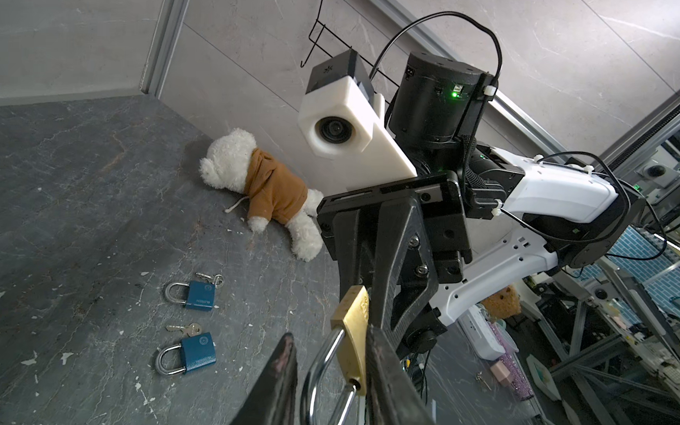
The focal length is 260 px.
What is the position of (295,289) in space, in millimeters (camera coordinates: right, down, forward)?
(-86, 135, 506)

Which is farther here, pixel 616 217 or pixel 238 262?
pixel 238 262

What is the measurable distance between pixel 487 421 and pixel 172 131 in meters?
0.913

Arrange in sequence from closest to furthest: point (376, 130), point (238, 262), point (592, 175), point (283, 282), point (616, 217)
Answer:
point (376, 130) < point (616, 217) < point (592, 175) < point (238, 262) < point (283, 282)

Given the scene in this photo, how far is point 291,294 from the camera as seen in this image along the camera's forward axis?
491 mm

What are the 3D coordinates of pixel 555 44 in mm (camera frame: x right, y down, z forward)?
(445, -326, 540)

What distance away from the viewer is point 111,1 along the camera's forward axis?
474 millimetres

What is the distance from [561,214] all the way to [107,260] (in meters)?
0.588

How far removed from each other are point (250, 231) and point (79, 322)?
283mm

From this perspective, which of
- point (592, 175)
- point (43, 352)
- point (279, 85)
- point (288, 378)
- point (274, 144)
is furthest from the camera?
point (274, 144)

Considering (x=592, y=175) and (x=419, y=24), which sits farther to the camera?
(x=419, y=24)

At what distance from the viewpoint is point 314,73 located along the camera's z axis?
0.479 ft

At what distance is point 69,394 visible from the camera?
24.8 cm

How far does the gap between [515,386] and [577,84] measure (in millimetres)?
688

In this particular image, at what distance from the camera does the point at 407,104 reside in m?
0.212

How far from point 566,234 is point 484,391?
44.6 cm

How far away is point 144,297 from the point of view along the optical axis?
0.338 meters

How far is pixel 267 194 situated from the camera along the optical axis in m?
0.547

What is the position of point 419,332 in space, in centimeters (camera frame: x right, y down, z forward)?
(13.0, 18.3, 44.5)

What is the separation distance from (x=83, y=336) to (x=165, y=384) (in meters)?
0.098

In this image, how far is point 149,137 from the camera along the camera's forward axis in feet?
1.763

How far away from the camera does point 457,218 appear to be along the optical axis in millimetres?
169
